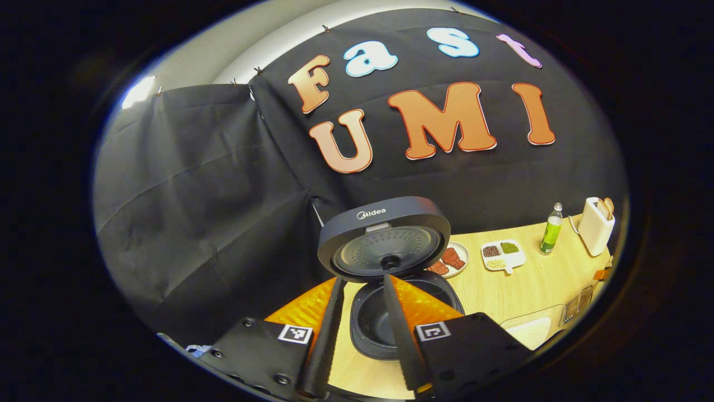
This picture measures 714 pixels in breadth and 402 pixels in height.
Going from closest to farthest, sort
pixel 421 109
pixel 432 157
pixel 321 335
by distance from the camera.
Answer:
pixel 321 335 < pixel 421 109 < pixel 432 157

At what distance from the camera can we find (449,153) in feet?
1.908

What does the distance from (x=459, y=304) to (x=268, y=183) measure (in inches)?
37.06

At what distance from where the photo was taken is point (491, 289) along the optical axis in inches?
14.35

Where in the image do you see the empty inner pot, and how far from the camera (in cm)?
[376,321], 35.3 cm

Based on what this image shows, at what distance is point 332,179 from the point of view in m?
0.985

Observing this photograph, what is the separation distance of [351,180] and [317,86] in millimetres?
583

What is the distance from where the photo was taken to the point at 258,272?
645 millimetres

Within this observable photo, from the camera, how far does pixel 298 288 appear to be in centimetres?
87.8

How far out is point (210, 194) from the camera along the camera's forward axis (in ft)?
1.761

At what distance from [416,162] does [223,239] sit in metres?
0.842

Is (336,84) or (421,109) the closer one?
(421,109)

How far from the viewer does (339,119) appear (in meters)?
0.741

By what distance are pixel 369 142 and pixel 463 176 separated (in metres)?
0.423

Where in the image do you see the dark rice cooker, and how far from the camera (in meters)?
[385, 240], 0.298 meters

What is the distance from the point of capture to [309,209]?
1056mm

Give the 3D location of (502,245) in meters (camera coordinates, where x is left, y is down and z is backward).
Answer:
(-0.568, 0.186, -0.501)

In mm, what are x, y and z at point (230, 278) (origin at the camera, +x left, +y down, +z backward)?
(494, 333, -510)

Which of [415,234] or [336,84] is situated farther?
[336,84]
